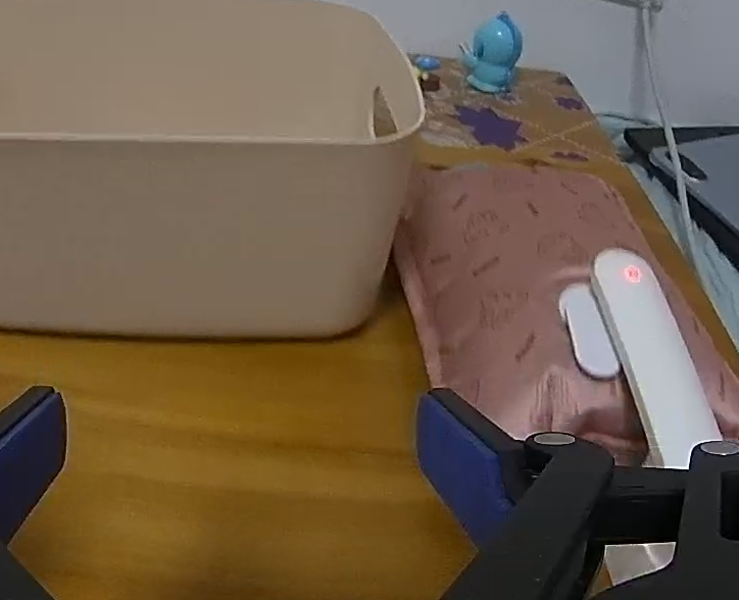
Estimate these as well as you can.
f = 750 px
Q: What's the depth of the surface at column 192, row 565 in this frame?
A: Approximately 0.270 m
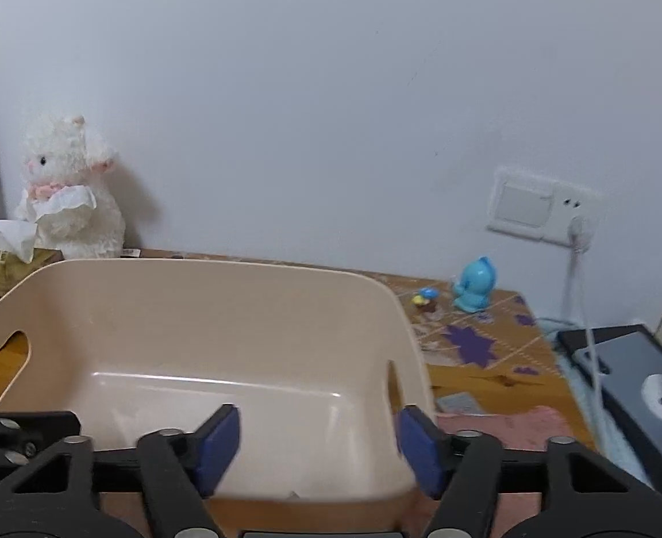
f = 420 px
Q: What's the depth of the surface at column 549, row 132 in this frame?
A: Approximately 0.498 m
